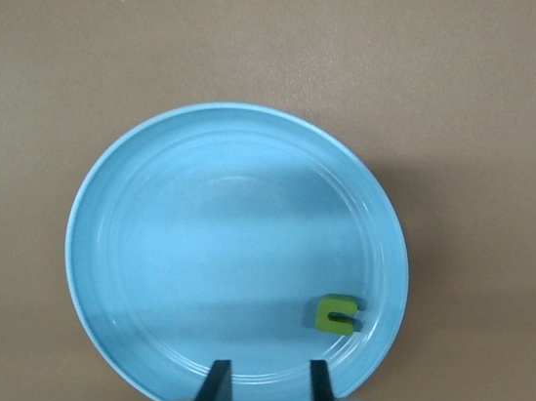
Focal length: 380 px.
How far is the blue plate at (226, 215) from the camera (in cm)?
21.4
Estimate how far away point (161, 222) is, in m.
0.230
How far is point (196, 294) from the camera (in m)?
0.241
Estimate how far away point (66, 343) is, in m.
0.264
